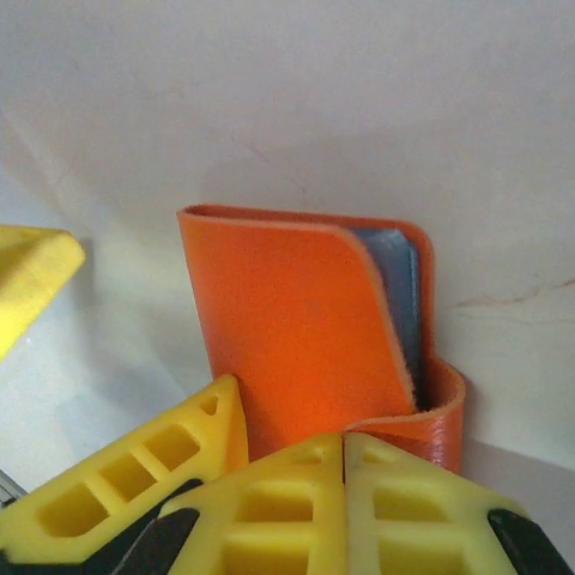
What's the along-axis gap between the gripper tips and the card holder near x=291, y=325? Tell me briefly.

The approach depth from the fingertips to the card holder near x=291, y=325 is about 2.4 cm.

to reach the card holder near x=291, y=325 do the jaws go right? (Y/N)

N

